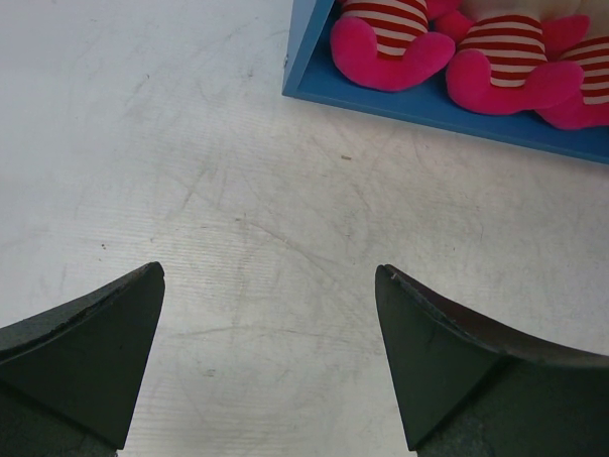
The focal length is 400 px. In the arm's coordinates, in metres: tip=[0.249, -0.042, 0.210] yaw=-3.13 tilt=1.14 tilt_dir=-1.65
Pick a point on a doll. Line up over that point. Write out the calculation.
Doll: at (585, 110)
Where the gripper would land: (233, 302)
Error right in the image ≈ 0.335 m
Error up in the image ≈ 0.191 m
Image right, in the arm's axes = (cos(yaw), sin(yaw)) = (cos(-3.13), sin(-3.13)) = (-1.000, -0.012)
Image up, in the arm's axes = (-sin(yaw), cos(yaw)) = (0.012, -1.000)
Move = error right × image right + error up × image up = 0.335 × (-1.000, -0.012) + 0.191 × (0.012, -1.000) = (-0.333, -0.195) m
Goal = tip + move = (0.249, -0.042) + (-0.333, -0.195) = (-0.084, -0.237) m
Length of the move = √((-0.333)² + (-0.195)²) = 0.386 m
Lined up to begin with (within 0.02 m)? 0.386 ≥ 0.02, so no
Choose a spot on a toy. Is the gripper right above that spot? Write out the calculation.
Toy: at (383, 47)
Where the gripper would land: (233, 302)
Error right in the image ≈ 0.117 m
Error up in the image ≈ 0.217 m
Image right, in the arm's axes = (cos(yaw), sin(yaw)) = (cos(-3.13), sin(-3.13)) = (-1.000, -0.012)
Image up, in the arm's axes = (-sin(yaw), cos(yaw)) = (0.012, -1.000)
Move = error right × image right + error up × image up = 0.117 × (-1.000, -0.012) + 0.217 × (0.012, -1.000) = (-0.114, -0.218) m
Goal = tip + move = (0.249, -0.042) + (-0.114, -0.218) = (0.135, -0.260) m
Length of the move = √((-0.114)² + (-0.218)²) = 0.246 m
Lined up (within 0.02 m)? 0.246 ≥ 0.02, so no
